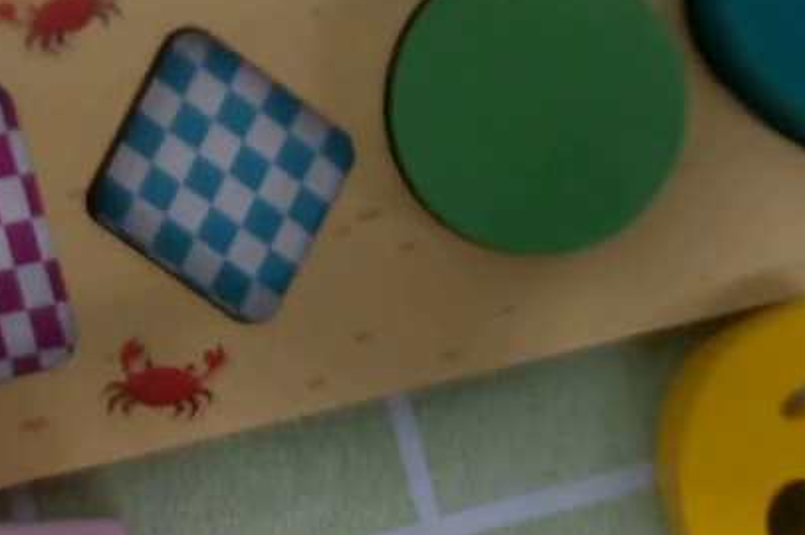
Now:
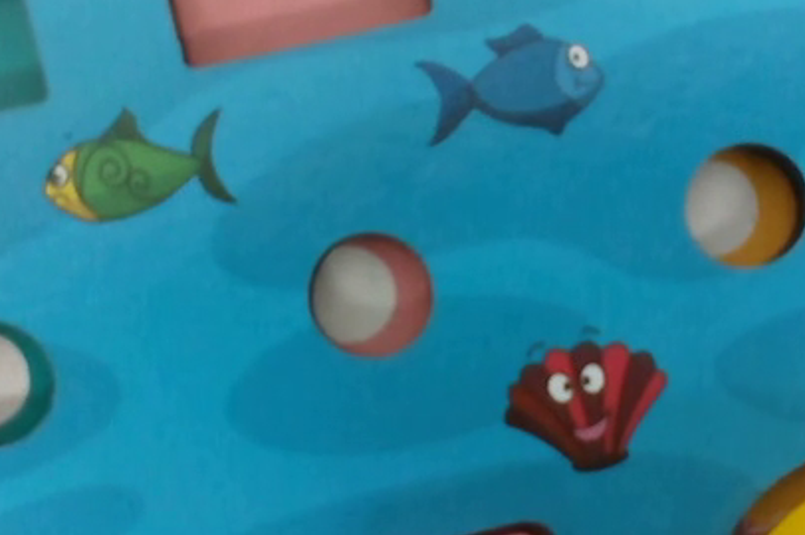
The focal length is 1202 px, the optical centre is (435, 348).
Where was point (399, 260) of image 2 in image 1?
out of view
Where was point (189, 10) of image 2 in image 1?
out of view
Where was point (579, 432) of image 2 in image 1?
out of view
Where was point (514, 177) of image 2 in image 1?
out of view
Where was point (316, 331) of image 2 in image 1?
out of view
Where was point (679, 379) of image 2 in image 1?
out of view
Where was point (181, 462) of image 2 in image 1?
out of view
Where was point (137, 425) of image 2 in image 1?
out of view
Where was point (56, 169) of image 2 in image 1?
out of view
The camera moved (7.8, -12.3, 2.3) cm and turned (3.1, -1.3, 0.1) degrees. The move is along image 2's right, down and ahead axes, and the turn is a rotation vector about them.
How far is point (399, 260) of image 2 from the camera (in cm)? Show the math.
Same point in image 1: out of view, so can't triangulate
Depth by eye ≈ 13.0 cm
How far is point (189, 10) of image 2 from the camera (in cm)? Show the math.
Same point in image 1: out of view, so can't triangulate
Depth by eye ≈ 12.8 cm
